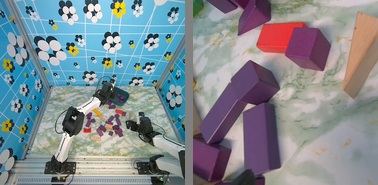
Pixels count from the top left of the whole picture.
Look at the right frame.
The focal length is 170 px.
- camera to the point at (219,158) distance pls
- 19.9 cm.
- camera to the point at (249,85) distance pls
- 17.5 cm.
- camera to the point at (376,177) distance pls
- 11.3 cm.
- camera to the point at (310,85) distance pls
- 16.9 cm.
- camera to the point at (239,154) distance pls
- 19.9 cm.
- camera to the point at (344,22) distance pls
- 16.4 cm.
